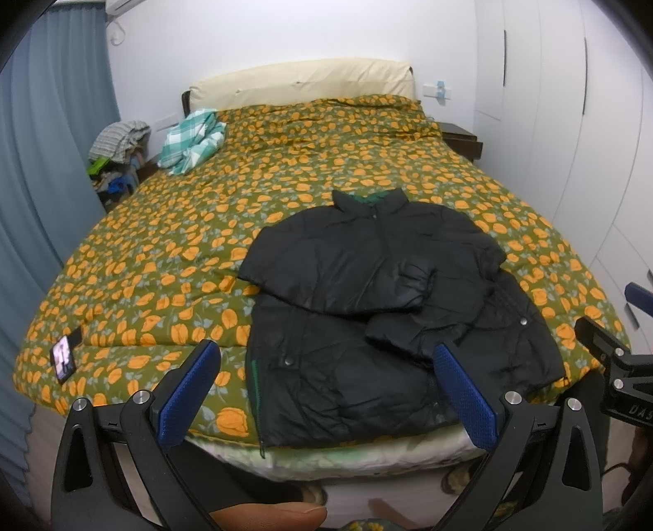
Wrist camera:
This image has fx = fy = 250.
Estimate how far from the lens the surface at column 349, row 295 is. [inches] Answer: Approximately 15.7 in
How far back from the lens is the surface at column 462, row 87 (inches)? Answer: Approximately 57.5 in
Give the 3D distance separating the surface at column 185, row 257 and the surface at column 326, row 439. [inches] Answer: Approximately 21.4 in
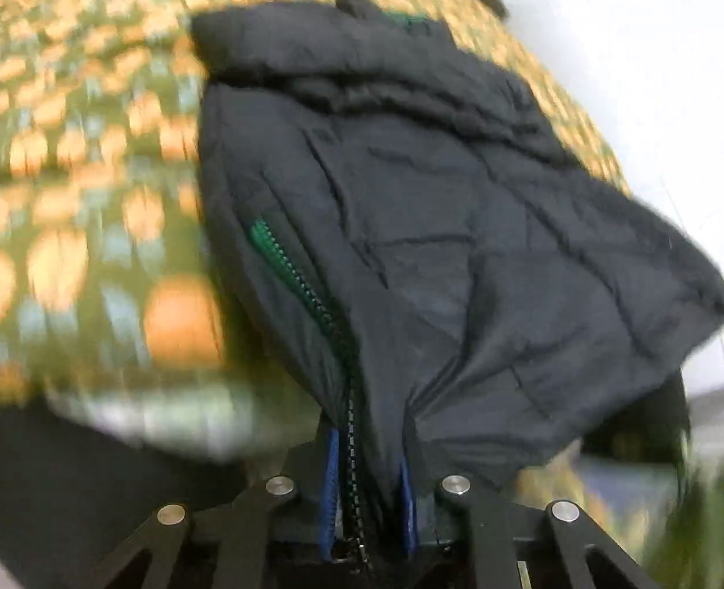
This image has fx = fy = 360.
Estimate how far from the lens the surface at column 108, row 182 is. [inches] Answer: Approximately 7.6 in
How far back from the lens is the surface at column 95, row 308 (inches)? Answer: Approximately 6.2 in
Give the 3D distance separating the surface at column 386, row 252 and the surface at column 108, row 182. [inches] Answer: Approximately 7.7 in
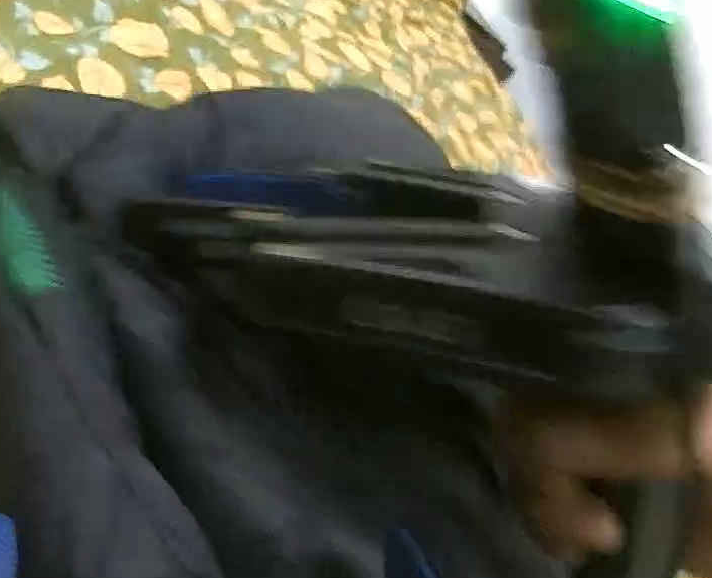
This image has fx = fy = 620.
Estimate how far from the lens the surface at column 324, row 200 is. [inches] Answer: Approximately 7.4 in
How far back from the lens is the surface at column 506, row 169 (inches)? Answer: Approximately 33.2 in
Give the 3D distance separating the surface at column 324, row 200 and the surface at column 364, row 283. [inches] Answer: Approximately 2.9 in
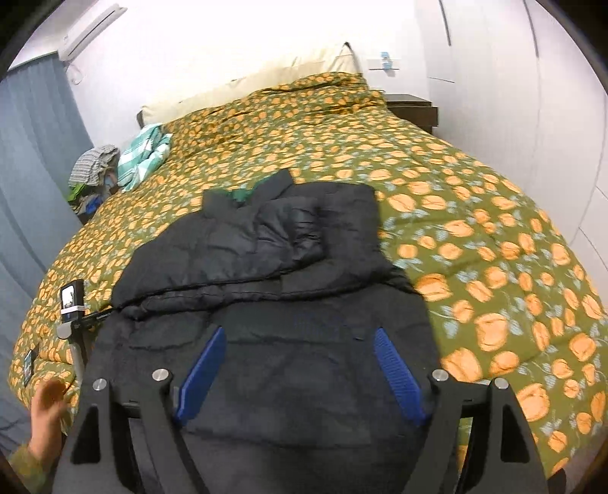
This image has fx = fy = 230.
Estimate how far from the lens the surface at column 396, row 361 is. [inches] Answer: Approximately 3.3 in
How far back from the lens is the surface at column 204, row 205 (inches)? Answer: Approximately 18.2 in
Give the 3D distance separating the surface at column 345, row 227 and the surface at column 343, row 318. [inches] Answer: Approximately 5.4 in
